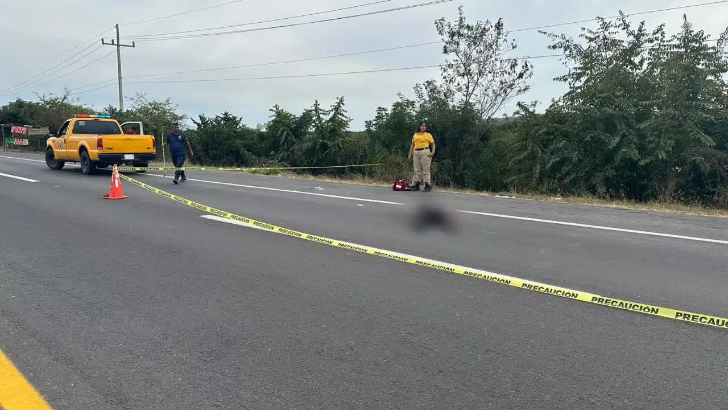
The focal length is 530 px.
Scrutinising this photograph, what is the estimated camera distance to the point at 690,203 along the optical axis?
1212cm

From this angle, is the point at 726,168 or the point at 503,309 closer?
the point at 503,309

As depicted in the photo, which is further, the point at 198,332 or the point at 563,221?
the point at 563,221

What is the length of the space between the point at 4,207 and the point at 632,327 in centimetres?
1058

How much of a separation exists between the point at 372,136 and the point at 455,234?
53.1ft

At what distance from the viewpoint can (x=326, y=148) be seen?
23.9m

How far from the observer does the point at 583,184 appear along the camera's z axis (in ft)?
45.4

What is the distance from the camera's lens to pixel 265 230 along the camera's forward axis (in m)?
7.75

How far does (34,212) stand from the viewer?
9375 millimetres

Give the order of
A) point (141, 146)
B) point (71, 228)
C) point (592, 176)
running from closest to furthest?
point (71, 228) → point (592, 176) → point (141, 146)

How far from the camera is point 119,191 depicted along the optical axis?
446 inches

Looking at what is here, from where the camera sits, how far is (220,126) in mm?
29375

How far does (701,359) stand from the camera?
3469 millimetres

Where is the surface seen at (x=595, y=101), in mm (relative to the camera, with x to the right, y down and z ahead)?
(6061, -2715, 13773)

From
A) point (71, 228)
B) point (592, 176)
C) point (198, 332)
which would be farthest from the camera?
point (592, 176)

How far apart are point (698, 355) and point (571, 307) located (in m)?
1.05

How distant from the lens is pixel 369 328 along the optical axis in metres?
4.00

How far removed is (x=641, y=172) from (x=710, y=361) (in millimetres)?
11201

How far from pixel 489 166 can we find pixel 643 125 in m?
7.13

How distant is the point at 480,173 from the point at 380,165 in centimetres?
386

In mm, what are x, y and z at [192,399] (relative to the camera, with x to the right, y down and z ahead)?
(-976, 1105, 2996)

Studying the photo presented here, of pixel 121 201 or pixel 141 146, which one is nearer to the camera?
pixel 121 201

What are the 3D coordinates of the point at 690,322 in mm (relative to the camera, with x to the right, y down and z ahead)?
(2552, 917, 4113)
